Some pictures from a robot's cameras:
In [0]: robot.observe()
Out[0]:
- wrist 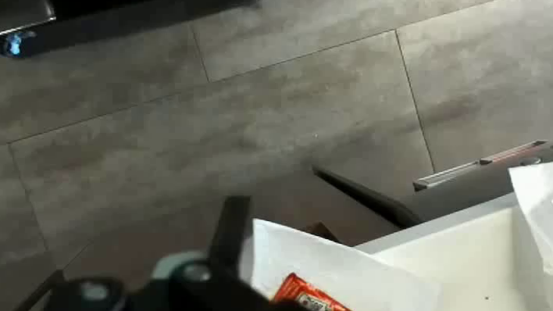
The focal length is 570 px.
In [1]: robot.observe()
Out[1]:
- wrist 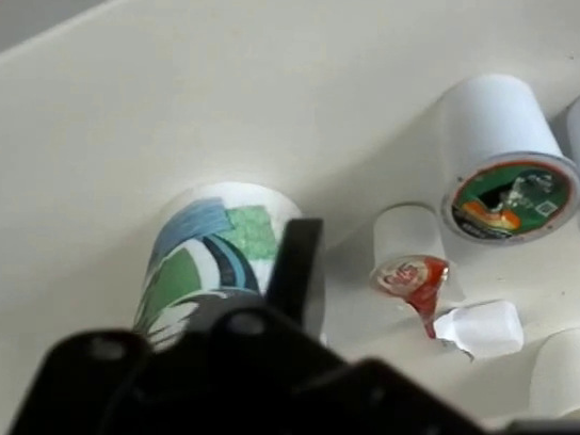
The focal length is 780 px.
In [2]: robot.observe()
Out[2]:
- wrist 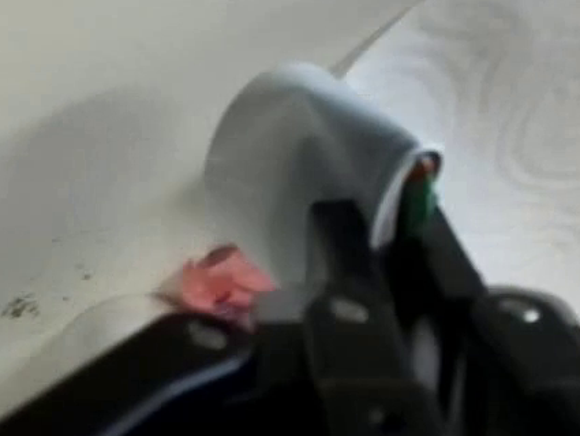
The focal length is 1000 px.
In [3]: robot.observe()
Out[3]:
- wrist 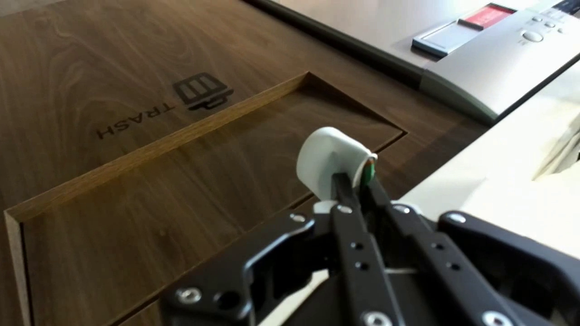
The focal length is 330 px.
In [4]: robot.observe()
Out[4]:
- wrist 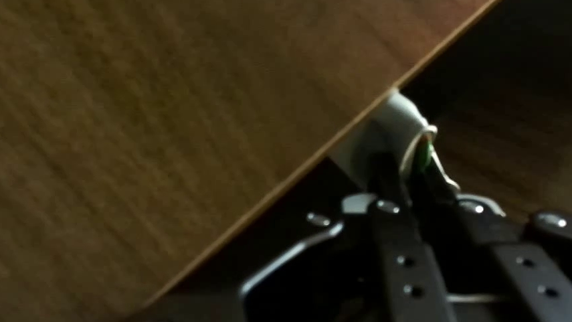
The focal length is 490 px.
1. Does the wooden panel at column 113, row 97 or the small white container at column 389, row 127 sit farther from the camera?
Farther: the small white container
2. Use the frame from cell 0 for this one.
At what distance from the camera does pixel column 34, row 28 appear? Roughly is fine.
The camera is 4 ft from pixel column 34, row 28.
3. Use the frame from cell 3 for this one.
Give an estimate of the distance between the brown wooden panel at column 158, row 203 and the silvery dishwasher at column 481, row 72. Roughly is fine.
roughly 1 ft
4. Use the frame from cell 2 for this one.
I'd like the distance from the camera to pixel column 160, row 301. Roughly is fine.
The depth is 1 ft.
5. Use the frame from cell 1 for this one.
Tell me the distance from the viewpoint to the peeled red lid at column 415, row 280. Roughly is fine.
1 ft from the camera.
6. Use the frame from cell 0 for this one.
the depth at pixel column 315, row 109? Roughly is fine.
I'd say 4 ft.
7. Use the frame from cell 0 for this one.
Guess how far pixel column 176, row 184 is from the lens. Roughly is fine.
I'd say 4 ft.
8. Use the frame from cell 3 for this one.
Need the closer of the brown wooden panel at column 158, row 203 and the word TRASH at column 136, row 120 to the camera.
The brown wooden panel is in front.
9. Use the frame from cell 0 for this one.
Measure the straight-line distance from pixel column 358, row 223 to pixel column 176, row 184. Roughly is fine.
About 2 ft, straight-line.
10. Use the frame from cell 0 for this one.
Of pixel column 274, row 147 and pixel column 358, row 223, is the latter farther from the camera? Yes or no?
No.
